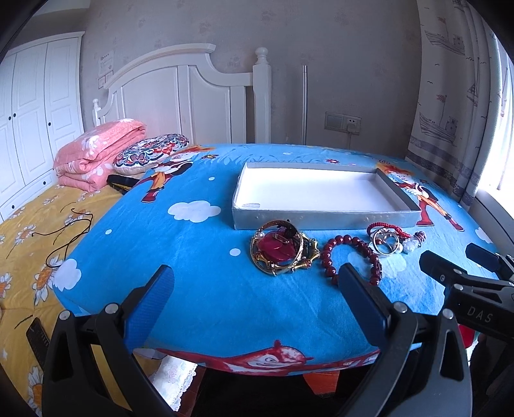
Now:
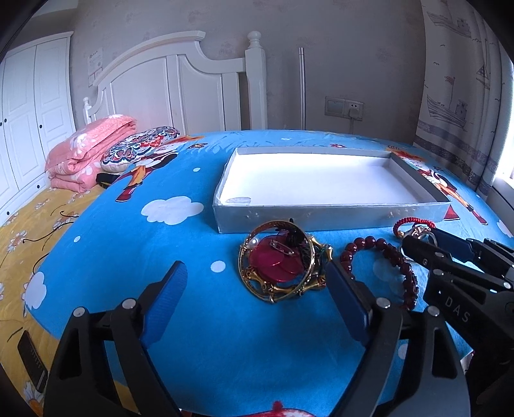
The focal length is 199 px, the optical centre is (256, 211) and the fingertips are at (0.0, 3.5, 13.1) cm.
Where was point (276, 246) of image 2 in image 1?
[277, 237]
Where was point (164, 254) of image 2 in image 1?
[191, 244]
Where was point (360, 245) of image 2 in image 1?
[339, 240]
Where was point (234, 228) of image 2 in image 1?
[246, 226]
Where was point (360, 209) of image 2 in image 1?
[342, 214]
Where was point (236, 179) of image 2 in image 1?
[247, 188]
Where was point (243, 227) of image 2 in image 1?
[253, 225]
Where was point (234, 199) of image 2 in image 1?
[248, 204]
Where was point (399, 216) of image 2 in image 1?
[372, 221]
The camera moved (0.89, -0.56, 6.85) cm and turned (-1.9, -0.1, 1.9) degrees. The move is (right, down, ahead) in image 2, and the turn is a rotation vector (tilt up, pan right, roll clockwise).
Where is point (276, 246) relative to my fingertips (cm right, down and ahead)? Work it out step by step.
In image 1: (277, 237)
Lens distortion: small
Corrected for the turn = (277, 237) rotated by (1.9, 0.1, -1.9) degrees = (278, 230)
Disparity in y = 230 - 246 = -16 px
Pixels from centre = 230 - 211 = 19 px
Depth = (focal length × move down - pixels from centre × move ahead) / disparity = (199 × (-0.56) - 19 × 6.85) / (-16) = (-111.44 - 130.15) / (-16) = -241.59 / (-16) = 15.1 cm
Right of the camera = (x - centre x) × depth / focal length = (276 - 256) × 15.1 / 199 = 1.5 cm
Down from the camera = (y - centre y) × depth / focal length = (246 - 211) × 15.1 / 199 = 2.7 cm
From the fingertips = (right, down, depth) - fingertips = (1.5, 2.7, 15.1) - (0.0, 3.5, 13.1) = (1.5, -0.8, 2.0) cm
Between the fingers? no
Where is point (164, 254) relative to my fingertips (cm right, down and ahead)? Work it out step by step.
In image 1: (191, 244)
Lens distortion: too large to triangulate
Depth ≈ 17.2 cm
Right of the camera ≈ -8.8 cm
Down from the camera ≈ 4.1 cm
From the fingertips = (right, down, depth) - fingertips = (-8.8, 4.1, 17.2) - (0.0, 3.5, 13.1) = (-8.8, 0.6, 4.1) cm
Between the fingers? no
